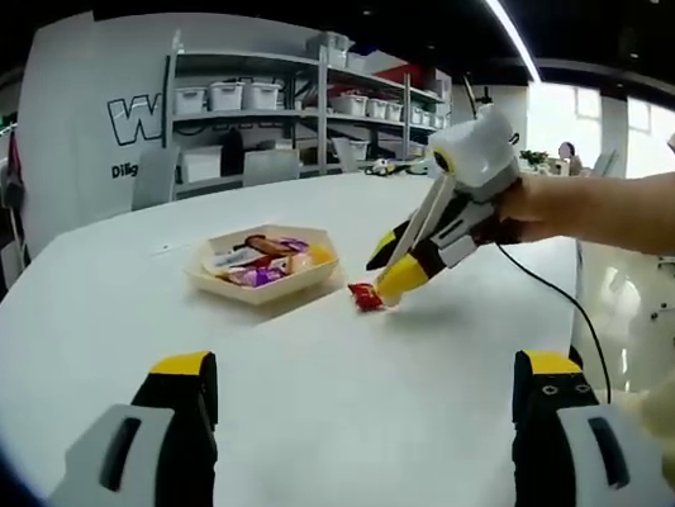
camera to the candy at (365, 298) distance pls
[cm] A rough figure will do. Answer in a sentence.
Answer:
The z-distance from the camera to the candy at (365, 298) is 27 cm.
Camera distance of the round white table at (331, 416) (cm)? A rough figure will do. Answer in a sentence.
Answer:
The camera is separated from the round white table at (331, 416) by 16 cm.
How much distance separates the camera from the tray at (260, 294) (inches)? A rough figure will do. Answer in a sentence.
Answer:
Relative to the camera, the tray at (260, 294) sits at a depth of 10 in.
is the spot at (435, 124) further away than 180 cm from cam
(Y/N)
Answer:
Y
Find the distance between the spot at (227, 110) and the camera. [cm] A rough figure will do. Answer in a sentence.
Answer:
The range from the camera to the spot at (227, 110) is 181 cm.
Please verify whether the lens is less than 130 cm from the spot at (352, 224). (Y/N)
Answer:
Y
